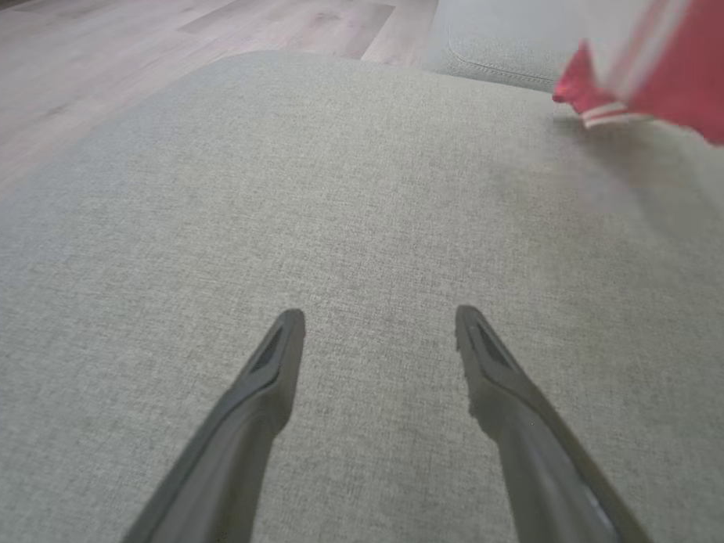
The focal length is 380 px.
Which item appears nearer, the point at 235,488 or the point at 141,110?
the point at 235,488

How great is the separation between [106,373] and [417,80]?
32.9cm

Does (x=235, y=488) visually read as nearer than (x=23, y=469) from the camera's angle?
Yes

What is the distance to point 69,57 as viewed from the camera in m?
1.24

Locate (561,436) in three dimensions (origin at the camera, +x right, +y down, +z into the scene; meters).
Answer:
(0.035, 0.029, 0.064)

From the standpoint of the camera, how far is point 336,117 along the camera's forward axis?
27.8cm

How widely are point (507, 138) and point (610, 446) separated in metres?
0.21

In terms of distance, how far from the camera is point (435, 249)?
0.19 m

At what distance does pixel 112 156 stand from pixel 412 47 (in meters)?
1.64

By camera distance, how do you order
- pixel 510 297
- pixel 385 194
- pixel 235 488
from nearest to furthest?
pixel 235 488 → pixel 510 297 → pixel 385 194

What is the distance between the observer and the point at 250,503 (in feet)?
0.22

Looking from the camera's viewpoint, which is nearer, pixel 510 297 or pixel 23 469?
pixel 23 469

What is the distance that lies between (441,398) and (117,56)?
158.4 centimetres

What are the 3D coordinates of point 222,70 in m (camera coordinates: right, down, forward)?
(-0.125, -0.181, 0.352)

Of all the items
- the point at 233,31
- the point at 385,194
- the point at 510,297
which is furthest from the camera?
the point at 233,31

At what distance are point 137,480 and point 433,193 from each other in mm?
187

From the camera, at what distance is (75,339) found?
0.505 ft

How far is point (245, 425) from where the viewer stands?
69 millimetres

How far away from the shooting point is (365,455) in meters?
0.13

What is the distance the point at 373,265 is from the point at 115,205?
144 millimetres

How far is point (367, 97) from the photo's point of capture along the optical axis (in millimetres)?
309

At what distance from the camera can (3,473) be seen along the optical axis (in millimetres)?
124

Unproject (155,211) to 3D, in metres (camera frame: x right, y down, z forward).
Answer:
(-0.108, -0.031, 0.204)
